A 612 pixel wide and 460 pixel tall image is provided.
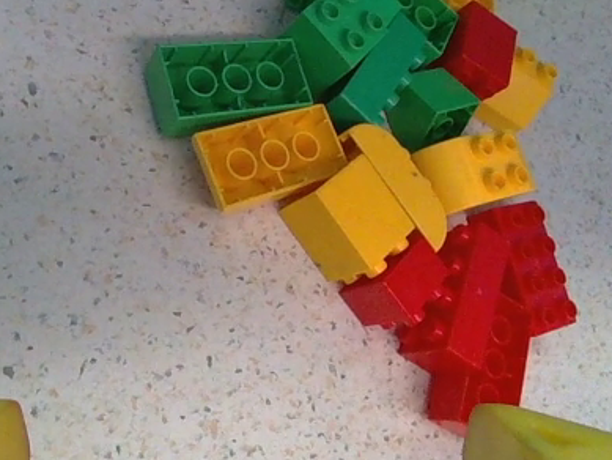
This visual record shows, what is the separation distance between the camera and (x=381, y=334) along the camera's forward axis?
27.9 centimetres

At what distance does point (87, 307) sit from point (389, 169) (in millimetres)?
134

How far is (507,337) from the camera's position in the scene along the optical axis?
11.38 inches

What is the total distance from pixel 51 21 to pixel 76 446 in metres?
0.162

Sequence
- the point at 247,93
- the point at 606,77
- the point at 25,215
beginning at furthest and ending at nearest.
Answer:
the point at 606,77, the point at 247,93, the point at 25,215

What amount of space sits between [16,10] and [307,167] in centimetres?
13.3

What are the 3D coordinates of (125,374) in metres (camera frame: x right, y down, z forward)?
(-0.065, 0.052, 0.217)

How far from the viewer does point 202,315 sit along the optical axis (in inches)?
9.35

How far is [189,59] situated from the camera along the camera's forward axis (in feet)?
0.802

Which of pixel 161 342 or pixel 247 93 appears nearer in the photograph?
pixel 161 342

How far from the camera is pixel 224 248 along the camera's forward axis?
0.249 meters

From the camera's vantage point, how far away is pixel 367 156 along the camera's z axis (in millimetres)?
259

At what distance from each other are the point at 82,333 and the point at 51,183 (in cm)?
5.6

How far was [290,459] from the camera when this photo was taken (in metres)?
0.243

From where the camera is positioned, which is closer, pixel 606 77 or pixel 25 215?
pixel 25 215

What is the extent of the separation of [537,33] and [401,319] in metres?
0.238

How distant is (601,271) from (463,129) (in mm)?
127

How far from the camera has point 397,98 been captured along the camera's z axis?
288 mm

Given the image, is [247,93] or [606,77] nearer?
[247,93]

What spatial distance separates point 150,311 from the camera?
22.7 centimetres

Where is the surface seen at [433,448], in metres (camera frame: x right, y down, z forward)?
(0.055, 0.095, 0.279)

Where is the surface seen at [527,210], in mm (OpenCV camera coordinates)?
(109, -10, 317)

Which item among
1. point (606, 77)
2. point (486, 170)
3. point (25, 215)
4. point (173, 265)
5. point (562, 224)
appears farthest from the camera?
point (606, 77)
